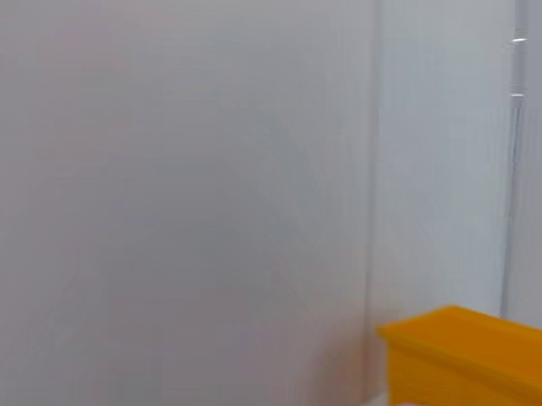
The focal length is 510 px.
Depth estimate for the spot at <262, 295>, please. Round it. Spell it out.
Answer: forty-eight centimetres
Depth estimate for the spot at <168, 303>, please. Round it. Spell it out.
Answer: forty-one centimetres
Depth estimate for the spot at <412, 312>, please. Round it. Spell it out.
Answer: seventy centimetres
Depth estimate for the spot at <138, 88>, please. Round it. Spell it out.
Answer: thirty-seven centimetres
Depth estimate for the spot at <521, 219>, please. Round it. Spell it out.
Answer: eighty-six centimetres
